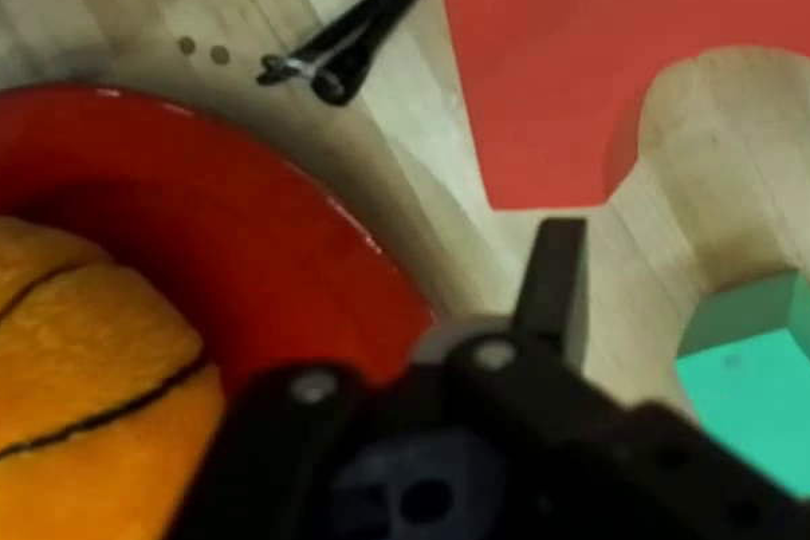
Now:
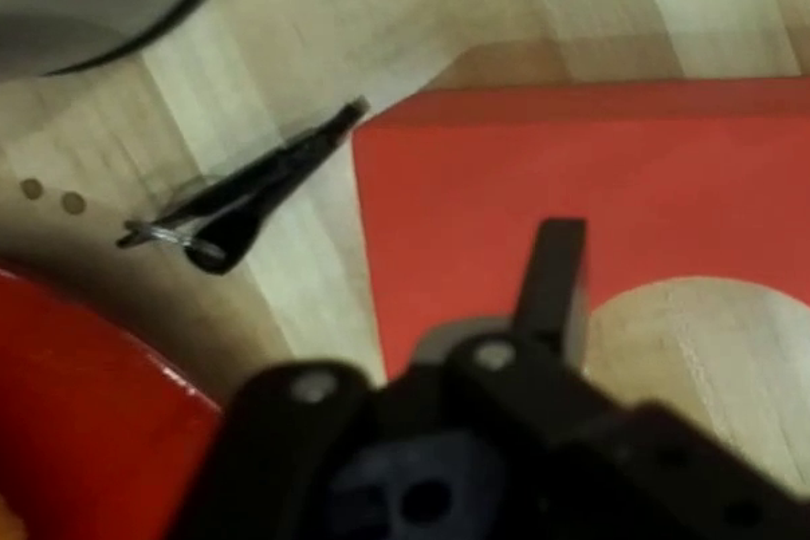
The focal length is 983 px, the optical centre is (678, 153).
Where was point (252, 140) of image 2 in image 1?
out of view
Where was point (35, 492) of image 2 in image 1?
[209, 308]
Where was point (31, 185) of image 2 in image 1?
[186, 42]
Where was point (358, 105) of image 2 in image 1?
out of view
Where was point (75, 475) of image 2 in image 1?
[239, 290]
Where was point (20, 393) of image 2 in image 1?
[191, 221]
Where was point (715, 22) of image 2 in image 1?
out of view
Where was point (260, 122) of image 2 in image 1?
out of view
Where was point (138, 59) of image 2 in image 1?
out of view
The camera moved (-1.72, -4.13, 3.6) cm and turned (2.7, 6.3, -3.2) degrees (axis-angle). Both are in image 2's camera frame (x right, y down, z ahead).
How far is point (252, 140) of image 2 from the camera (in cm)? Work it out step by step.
In image 1: out of view, so can't triangulate
Depth ≈ 25.9 cm
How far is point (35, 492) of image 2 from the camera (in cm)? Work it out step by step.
In image 1: (209, 308)
Lens distortion: small
Without the rotation = (209, 308) rotated by (-2.7, -6.3, 3.2) degrees = (54, 336)
Parallax in y = 336 - 492 = -156 px
Pixels from centre = 336 - 153 = 183 px
Depth = (focal length · move down - pixels from centre · move ahead) / parallax = (983 · (-4.13) - 183 · 3.6) / (-156) = (-4059.79 - 658.8) / (-156) = -4718.59 / (-156) = 30.2 cm
